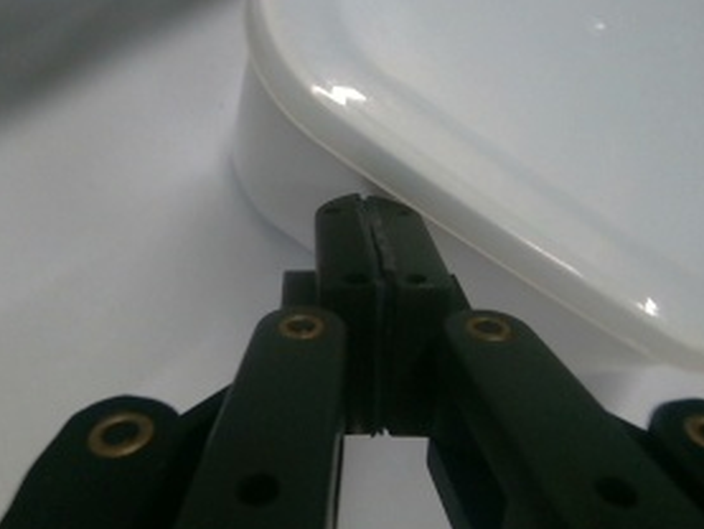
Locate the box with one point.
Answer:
[578, 118]

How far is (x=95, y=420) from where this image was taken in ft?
0.207

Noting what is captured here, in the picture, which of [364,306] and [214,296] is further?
[214,296]

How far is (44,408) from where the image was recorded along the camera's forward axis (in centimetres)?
12.0

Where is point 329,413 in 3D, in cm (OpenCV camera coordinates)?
(-0.3, 1.7, 6.3)

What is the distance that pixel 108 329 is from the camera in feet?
0.423

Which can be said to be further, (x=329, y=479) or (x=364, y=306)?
(x=364, y=306)

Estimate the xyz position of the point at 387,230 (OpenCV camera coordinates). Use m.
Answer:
(0.007, -0.007, 0.107)

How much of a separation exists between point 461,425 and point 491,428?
12mm

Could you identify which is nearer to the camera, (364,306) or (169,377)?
(364,306)

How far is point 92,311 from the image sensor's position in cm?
12.9

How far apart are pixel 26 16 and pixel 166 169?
58 millimetres

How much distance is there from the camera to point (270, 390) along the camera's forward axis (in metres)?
0.066

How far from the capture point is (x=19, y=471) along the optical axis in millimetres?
116

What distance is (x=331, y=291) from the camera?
0.086 metres

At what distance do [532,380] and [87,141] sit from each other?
12.5 cm

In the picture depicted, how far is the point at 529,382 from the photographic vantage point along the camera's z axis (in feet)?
0.225

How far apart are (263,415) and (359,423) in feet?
0.095
